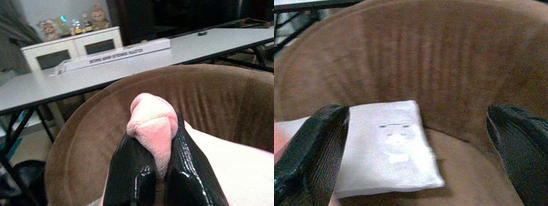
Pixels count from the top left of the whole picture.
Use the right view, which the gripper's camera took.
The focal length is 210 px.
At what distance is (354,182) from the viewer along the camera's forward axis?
0.410 meters

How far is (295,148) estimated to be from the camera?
0.201 ft

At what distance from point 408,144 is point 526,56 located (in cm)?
30.3

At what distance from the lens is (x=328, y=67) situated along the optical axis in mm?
593

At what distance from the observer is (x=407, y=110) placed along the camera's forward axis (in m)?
0.542

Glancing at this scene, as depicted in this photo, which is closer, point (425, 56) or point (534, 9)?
point (534, 9)

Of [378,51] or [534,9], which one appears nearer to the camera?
[534,9]

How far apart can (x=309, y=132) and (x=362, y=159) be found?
0.375 metres

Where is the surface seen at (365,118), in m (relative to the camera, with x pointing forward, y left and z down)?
(0.491, 0.106, 0.036)

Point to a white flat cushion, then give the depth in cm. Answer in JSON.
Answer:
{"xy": [386, 147], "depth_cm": 43.6}

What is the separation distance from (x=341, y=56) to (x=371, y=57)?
88mm

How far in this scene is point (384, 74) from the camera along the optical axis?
618 millimetres

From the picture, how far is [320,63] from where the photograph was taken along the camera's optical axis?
1.917 ft

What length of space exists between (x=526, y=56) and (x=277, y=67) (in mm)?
626

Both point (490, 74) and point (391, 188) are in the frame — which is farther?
point (490, 74)

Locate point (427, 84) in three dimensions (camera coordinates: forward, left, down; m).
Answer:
(0.585, -0.044, -0.051)

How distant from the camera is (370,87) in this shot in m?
0.641

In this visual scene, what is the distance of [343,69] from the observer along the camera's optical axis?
1.999 ft
